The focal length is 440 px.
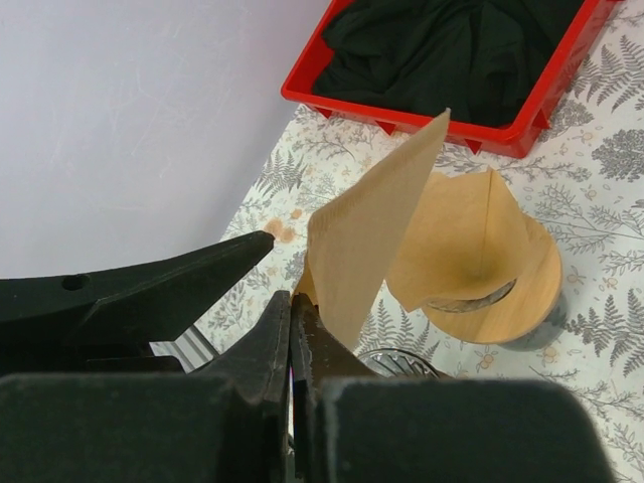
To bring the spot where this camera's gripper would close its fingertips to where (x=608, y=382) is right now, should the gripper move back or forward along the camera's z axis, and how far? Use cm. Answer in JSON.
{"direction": "forward", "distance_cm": 26.7}

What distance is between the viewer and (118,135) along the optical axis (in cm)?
69.5

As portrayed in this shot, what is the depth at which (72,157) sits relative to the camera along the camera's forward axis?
2.174 ft

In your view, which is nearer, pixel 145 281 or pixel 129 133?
pixel 145 281

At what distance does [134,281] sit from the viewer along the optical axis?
6.33 inches

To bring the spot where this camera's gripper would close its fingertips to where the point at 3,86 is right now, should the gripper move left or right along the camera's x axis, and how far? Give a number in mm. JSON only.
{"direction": "left", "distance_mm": 431}

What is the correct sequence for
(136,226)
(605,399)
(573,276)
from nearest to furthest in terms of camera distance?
(605,399)
(573,276)
(136,226)

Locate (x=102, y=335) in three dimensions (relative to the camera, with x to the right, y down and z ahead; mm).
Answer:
(-86, 37, 164)

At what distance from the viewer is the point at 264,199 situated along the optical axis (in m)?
0.804

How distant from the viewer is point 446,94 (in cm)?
57.6

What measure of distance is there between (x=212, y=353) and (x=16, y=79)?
507 millimetres

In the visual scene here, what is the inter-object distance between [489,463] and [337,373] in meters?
0.051

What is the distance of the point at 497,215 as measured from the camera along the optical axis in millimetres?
326

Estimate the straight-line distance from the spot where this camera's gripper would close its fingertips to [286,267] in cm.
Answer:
56.2

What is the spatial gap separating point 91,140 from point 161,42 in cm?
19.4

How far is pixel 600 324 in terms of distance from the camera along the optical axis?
436 millimetres

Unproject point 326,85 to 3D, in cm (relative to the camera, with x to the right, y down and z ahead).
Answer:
(0.6, -26.4, 73.9)

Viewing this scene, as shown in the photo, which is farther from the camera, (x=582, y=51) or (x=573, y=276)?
(x=582, y=51)

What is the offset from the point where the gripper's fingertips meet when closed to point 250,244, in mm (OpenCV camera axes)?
(-20, -19, 31)

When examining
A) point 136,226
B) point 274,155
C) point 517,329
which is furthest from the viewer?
point 274,155

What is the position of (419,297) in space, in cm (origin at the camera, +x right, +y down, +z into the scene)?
(7.1, 4.1, 32.6)

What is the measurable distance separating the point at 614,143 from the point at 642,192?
6.6 cm

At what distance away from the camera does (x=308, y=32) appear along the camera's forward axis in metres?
0.859

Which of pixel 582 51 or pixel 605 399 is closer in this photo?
pixel 605 399

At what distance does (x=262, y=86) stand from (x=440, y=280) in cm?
61.6

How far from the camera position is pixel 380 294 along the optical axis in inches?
23.10

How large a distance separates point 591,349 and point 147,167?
68.8 centimetres
